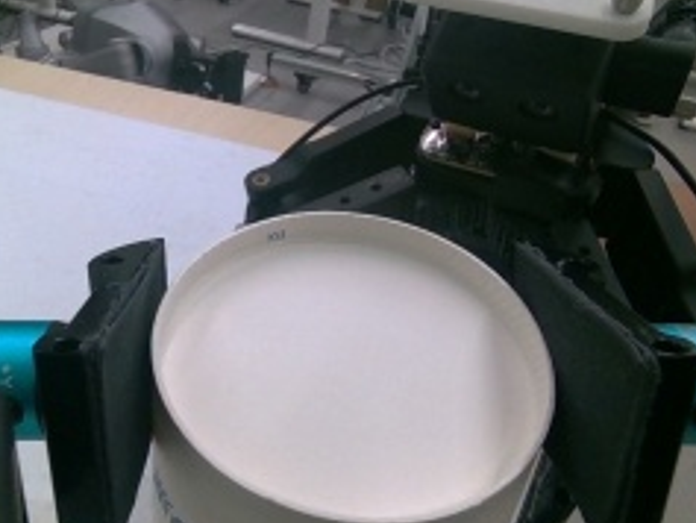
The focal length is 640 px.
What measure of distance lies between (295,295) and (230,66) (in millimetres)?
1965

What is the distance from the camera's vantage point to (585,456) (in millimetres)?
85

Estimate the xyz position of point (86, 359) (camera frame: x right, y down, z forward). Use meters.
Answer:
(-0.030, 0.011, 0.069)

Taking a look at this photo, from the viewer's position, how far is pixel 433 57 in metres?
0.16

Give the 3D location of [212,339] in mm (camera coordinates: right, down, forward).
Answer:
(-19, 11, 86)

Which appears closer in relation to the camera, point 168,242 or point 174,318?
point 174,318

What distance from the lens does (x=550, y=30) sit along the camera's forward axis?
153 mm

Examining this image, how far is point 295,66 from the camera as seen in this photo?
2.40 metres

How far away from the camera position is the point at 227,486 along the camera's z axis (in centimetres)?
7.0

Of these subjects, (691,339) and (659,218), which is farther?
(659,218)

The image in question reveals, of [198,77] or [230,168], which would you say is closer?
[230,168]

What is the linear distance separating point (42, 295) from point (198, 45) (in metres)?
1.89

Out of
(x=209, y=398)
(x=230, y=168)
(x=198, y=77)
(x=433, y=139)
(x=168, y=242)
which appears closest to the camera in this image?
(x=209, y=398)

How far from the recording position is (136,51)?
1.84 metres

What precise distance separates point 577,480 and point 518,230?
0.332 ft

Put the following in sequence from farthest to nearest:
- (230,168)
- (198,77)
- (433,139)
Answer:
(198,77) > (230,168) > (433,139)

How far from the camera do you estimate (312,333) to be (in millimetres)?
88

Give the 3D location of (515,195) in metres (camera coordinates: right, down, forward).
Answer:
(0.044, -0.018, 0.178)

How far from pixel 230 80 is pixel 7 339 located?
1985 mm

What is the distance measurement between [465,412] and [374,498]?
0.02m

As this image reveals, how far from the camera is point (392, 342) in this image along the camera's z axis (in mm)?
89

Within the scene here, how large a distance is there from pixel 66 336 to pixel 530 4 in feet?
0.39

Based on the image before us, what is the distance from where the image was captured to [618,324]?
81 millimetres
